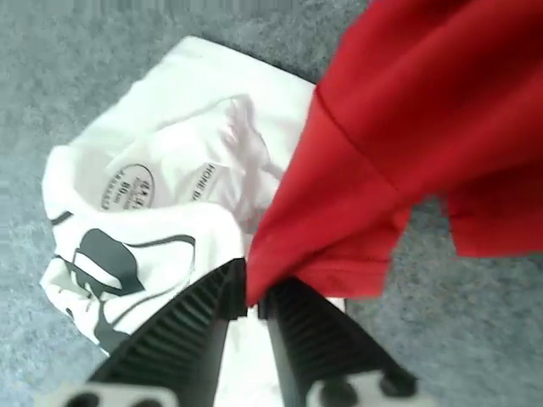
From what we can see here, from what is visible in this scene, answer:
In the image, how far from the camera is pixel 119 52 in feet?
0.746

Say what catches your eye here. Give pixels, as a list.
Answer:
- crumpled red cotton shirt [424,111]

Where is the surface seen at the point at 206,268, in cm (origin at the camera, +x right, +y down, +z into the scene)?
(-2.8, 2.8, 16.8)

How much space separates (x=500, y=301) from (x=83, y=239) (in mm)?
201

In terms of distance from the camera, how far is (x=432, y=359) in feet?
0.600

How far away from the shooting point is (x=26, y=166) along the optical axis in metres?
0.262

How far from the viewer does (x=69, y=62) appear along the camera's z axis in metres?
0.241

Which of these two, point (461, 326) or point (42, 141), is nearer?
point (461, 326)

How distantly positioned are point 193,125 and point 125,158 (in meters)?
0.037

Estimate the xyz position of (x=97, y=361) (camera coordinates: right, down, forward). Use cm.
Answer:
(-11.5, 10.5, 25.8)

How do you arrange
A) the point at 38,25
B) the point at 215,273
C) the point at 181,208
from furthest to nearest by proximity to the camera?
the point at 38,25, the point at 181,208, the point at 215,273

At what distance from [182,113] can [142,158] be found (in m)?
0.032

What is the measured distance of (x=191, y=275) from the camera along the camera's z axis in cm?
17.0

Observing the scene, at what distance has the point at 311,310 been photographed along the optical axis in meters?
0.105

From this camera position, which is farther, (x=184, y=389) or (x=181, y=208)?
(x=181, y=208)

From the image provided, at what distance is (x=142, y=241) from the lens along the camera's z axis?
0.172m

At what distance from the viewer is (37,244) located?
10.43 inches

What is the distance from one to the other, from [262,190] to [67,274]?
0.122 m
